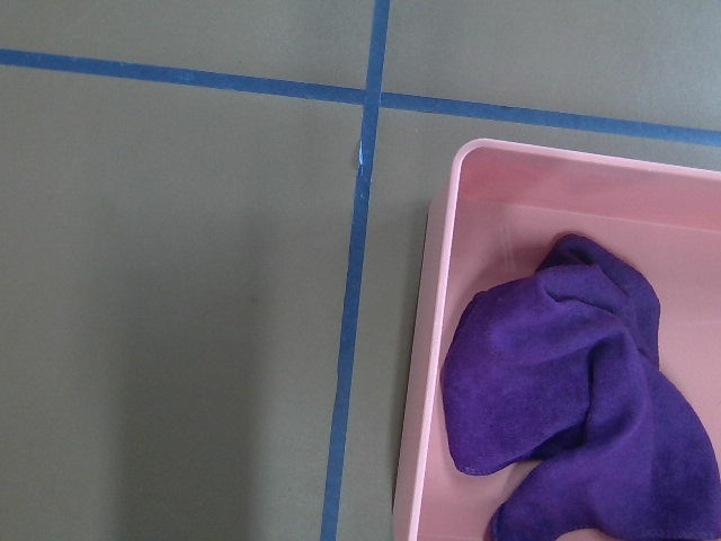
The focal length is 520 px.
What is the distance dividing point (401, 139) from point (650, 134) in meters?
0.17

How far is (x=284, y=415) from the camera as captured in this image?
1.100 feet

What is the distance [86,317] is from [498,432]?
0.27m

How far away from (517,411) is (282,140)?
227mm

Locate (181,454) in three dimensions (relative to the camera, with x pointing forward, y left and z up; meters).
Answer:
(0.330, 0.114, -0.118)

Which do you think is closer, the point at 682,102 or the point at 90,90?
the point at 90,90

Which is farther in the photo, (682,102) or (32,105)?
(682,102)

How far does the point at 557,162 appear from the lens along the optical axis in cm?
25.1

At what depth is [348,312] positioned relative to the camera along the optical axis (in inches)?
13.34

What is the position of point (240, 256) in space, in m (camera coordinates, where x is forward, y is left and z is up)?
(0.334, 0.078, 0.008)

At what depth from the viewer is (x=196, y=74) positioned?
0.34 metres

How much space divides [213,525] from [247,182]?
22.1 cm

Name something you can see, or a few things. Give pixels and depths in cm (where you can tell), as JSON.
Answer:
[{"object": "purple cloth", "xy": [563, 373], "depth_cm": 31.8}, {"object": "pink bin", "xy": [418, 373]}]

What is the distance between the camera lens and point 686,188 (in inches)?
10.53

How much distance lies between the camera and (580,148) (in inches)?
13.75

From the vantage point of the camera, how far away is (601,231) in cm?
34.7

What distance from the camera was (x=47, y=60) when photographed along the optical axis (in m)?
0.33
